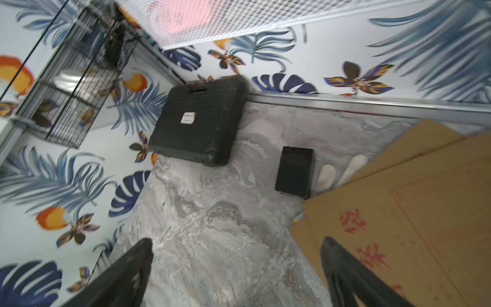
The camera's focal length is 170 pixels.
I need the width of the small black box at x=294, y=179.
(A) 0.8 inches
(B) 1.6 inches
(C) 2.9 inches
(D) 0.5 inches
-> C
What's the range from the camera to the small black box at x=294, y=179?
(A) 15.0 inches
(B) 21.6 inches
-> A
